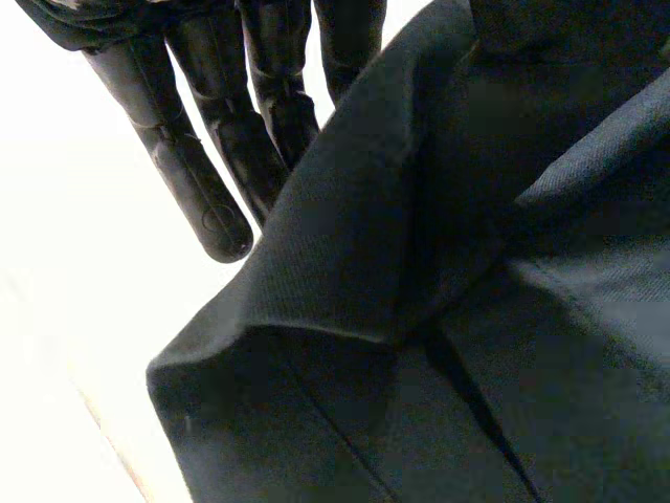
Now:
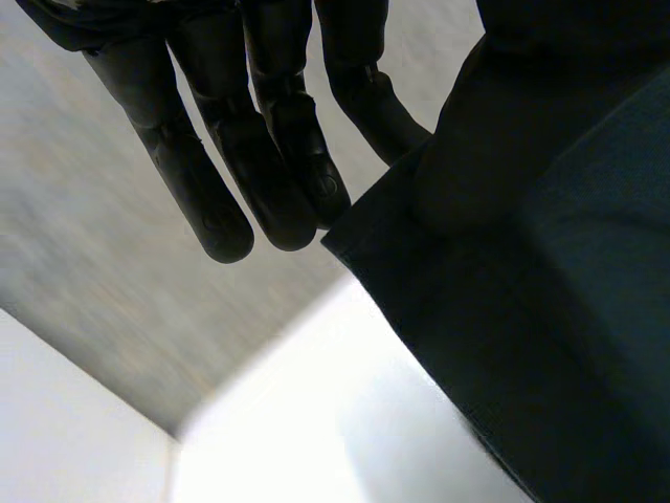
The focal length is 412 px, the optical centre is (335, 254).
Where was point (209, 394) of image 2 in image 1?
out of view
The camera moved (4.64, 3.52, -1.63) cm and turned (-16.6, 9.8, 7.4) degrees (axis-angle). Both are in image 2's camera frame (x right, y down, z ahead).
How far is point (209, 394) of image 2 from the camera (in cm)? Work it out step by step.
Match in image 1: out of view, so can't triangulate
Depth ≈ 72.4 cm
